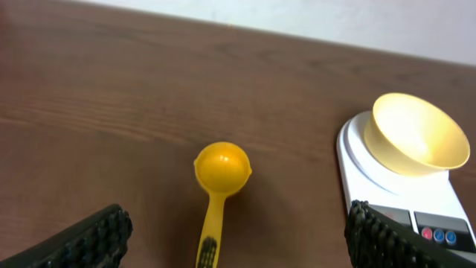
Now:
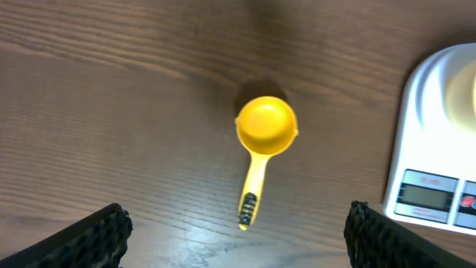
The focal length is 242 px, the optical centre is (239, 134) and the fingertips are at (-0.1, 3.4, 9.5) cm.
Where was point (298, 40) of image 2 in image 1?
[246, 116]
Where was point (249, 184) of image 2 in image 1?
[207, 226]
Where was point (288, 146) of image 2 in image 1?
[244, 183]
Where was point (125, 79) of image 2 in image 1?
[94, 140]
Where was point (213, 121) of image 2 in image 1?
[172, 172]
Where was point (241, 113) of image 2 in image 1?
[199, 155]
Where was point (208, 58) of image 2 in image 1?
[172, 127]
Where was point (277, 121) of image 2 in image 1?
[232, 161]
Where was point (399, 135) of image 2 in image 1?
[343, 179]
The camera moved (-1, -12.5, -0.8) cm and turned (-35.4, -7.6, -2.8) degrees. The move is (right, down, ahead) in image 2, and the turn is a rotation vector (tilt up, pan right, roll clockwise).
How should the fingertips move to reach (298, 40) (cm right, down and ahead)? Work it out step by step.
Same point in image 1: (246, 116)
Lens distortion: small
With the camera's turn undone = (246, 116) rotated by (35.4, 7.6, 2.8) degrees = (292, -67)
Parallax in y = -67 - 40 = -107 px
Pixels from centre = -67 - 134 = -201 px
Depth = (focal length · move down - pixels from centre · move ahead) / parallax = (242 · (-12.5) - (-201) · (-0.8)) / (-107) = (-3025 - 160.8) / (-107) = -3185.8 / (-107) = 29.8 cm
Right of the camera = (x - centre x) · depth / focal length = (298 - 239) · 29.8 / 242 = 7.3 cm
Down from the camera = (y - centre y) · depth / focal length = (40 - 134) · 29.8 / 242 = -11.6 cm
From the fingertips = (right, down, depth) - fingertips = (7.3, -11.6, 29.8) - (-0.1, 3.4, 9.5) = (7.4, -15.0, 20.3) cm
Between the fingers? no
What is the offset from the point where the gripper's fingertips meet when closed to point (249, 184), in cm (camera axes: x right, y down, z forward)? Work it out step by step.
Same point in image 1: (207, 226)
Lens distortion: small
With the camera's turn undone = (207, 226) rotated by (35.4, 7.6, 2.8) degrees = (240, 70)
Parallax in y = 70 - 184 = -114 px
Pixels from centre = 70 - 134 = -64 px
Depth = (focal length · move down - pixels from centre · move ahead) / parallax = (242 · (-12.5) - (-64) · (-0.8)) / (-114) = (-3025 - 51.2) / (-114) = -3076.2 / (-114) = 27.0 cm
Right of the camera = (x - centre x) · depth / focal length = (249 - 239) · 27.0 / 242 = 1.1 cm
Down from the camera = (y - centre y) · depth / focal length = (184 - 134) · 27.0 / 242 = 5.6 cm
From the fingertips = (right, down, depth) - fingertips = (1.1, 5.6, 27.0) - (-0.1, 3.4, 9.5) = (1.2, 2.2, 17.5) cm
Between the fingers? no
